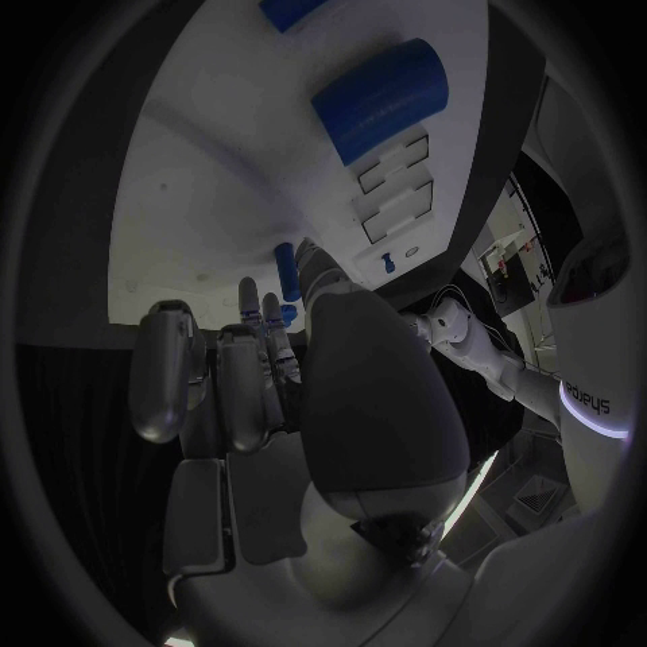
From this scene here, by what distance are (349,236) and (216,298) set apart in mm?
161

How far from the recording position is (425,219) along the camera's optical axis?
177 mm

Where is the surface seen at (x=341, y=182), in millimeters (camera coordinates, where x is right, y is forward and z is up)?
(17, 120, 84)

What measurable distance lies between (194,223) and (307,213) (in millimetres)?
86

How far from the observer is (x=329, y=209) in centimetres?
14.2

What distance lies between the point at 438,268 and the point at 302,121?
1.485ft

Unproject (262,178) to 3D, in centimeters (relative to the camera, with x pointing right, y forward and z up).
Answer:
(-3.6, 9.7, 7.3)

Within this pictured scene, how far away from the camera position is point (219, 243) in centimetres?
11.2

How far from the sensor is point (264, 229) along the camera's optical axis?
120 mm

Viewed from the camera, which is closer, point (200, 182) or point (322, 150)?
point (200, 182)

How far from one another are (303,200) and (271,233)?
0.104 ft

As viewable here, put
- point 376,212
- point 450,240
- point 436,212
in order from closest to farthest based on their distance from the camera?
1. point 376,212
2. point 436,212
3. point 450,240

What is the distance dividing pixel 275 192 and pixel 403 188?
9.7 centimetres

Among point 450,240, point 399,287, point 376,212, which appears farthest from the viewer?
point 399,287

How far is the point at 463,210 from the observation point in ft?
0.619

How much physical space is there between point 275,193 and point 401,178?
0.091 m

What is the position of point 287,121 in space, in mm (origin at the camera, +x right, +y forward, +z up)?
(-16, 70, 82)

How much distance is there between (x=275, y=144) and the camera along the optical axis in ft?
0.264

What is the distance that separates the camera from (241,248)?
12.7 cm

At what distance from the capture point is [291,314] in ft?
0.969

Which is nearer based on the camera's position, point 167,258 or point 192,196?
point 192,196

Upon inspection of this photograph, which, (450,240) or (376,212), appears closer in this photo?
(376,212)

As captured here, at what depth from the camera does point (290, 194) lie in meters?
0.116
